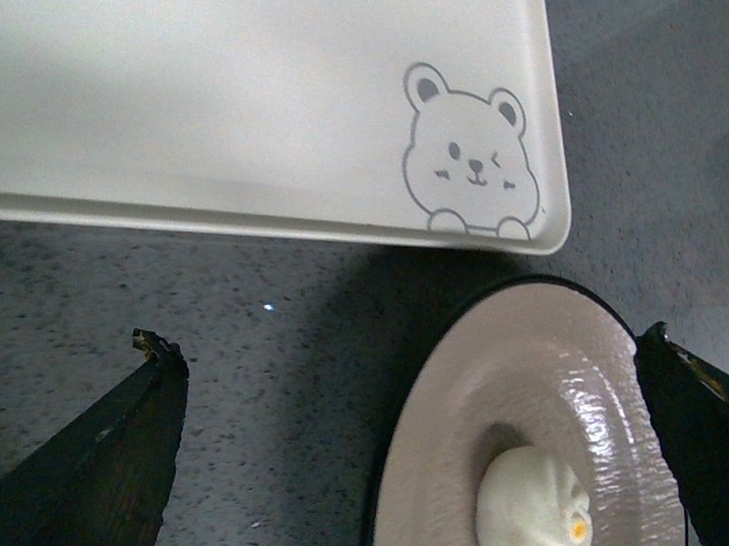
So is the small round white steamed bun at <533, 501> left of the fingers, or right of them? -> right
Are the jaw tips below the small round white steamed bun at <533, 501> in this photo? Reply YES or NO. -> NO
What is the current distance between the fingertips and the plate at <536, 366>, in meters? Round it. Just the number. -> 0.20
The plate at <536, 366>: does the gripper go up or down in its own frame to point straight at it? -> down
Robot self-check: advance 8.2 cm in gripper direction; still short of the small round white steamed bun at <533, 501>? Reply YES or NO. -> NO
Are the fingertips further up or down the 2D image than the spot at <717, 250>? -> down
